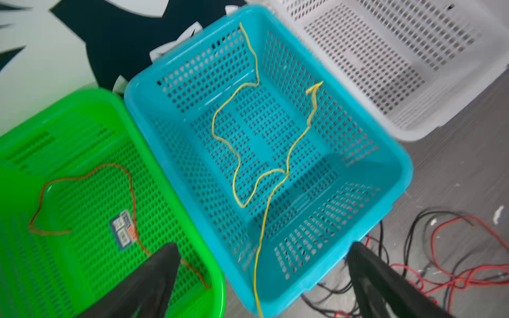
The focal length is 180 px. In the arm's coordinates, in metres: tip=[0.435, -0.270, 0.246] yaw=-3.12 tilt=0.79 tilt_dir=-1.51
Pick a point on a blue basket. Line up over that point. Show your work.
Blue basket: pixel (350, 167)
Going straight down, the gripper lands at: (264, 227)
Offset right in the picture ≈ 0.149 m
Offset up in the picture ≈ 0.091 m
Picture right, in the arm's axes = (cos(yaw), sin(yaw)) = (cos(-3.12), sin(-3.12)) = (-1.000, -0.022)
Picture up, in the arm's axes = (-sin(yaw), cos(yaw)) = (0.022, -1.000)
Move = offset right * picture right + offset up * picture up = 0.149 * (-1.000, -0.022) + 0.091 * (0.022, -1.000) = (-0.147, -0.094) m
Target = tip + move = (0.435, -0.270) + (-0.147, -0.094) = (0.288, -0.364) m
Distance to move = sqrt((-0.147)^2 + (-0.094)^2) = 0.174 m
Lined up already (within 0.02 m)? 0.174 >= 0.02, so no
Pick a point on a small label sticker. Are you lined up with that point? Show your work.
Small label sticker: pixel (122, 225)
Going straight down, the gripper lands at: (264, 227)
Offset right in the picture ≈ -0.242 m
Offset up in the picture ≈ 0.001 m
Picture right, in the arm's axes = (cos(yaw), sin(yaw)) = (cos(-3.12), sin(-3.12)) = (-1.000, -0.022)
Picture up, in the arm's axes = (-sin(yaw), cos(yaw)) = (0.022, -1.000)
Move = offset right * picture right + offset up * picture up = -0.242 * (-1.000, -0.022) + 0.001 * (0.022, -1.000) = (0.242, 0.004) m
Target = tip + move = (0.435, -0.270) + (0.242, 0.004) = (0.677, -0.266) m
Distance to move = sqrt(0.242^2 + 0.004^2) = 0.242 m
Lined up (within 0.02 m)? 0.242 >= 0.02, so no
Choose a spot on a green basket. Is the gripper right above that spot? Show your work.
Green basket: pixel (59, 272)
Going straight down, the gripper lands at: (264, 227)
Offset right in the picture ≈ -0.322 m
Offset up in the picture ≈ -0.062 m
Picture right, in the arm's axes = (cos(yaw), sin(yaw)) = (cos(-3.12), sin(-3.12)) = (-1.000, -0.022)
Picture up, in the arm's axes = (-sin(yaw), cos(yaw)) = (0.022, -1.000)
Move = offset right * picture right + offset up * picture up = -0.322 * (-1.000, -0.022) + (-0.062) * (0.022, -1.000) = (0.321, 0.069) m
Target = tip + move = (0.435, -0.270) + (0.321, 0.069) = (0.756, -0.201) m
Distance to move = sqrt(0.321^2 + 0.069^2) = 0.328 m
Lined up (within 0.02 m)? 0.328 >= 0.02, so no
